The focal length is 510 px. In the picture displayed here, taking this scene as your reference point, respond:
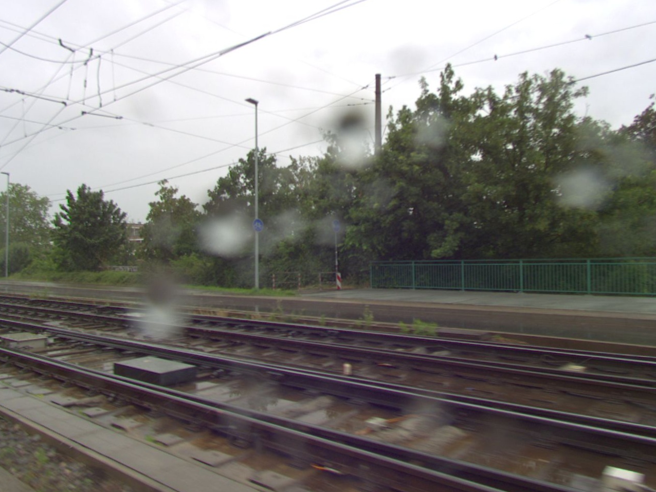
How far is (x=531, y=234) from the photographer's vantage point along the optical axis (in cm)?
2119

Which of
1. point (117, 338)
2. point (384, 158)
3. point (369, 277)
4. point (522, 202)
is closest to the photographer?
point (117, 338)

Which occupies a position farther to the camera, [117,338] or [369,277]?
[369,277]

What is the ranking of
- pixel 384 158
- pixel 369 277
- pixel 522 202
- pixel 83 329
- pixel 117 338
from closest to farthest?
1. pixel 117 338
2. pixel 83 329
3. pixel 522 202
4. pixel 384 158
5. pixel 369 277

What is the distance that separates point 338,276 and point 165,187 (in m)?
30.2

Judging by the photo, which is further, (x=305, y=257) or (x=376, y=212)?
(x=305, y=257)

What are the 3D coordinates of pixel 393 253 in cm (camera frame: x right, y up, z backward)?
(321, -36, -2533)

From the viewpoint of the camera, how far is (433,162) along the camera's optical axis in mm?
22577

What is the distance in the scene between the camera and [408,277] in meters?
24.5

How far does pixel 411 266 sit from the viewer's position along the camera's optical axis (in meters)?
24.1

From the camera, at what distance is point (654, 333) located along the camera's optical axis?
430 inches

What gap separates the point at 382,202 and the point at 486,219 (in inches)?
219

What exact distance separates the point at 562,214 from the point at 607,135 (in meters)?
4.04

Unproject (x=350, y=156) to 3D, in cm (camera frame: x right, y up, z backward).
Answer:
(128, 497, -2939)

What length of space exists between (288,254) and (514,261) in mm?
12827

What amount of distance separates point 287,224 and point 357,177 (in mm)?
7769

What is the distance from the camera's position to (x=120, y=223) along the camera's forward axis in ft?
117

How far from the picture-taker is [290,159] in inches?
2191

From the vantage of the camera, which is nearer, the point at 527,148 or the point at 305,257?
the point at 527,148

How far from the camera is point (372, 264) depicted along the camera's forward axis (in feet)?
86.0

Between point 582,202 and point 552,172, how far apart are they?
16.1 feet

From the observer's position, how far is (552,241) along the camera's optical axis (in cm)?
2168

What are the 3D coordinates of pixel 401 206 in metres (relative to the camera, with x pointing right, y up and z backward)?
(3.21, 1.66, -22.63)
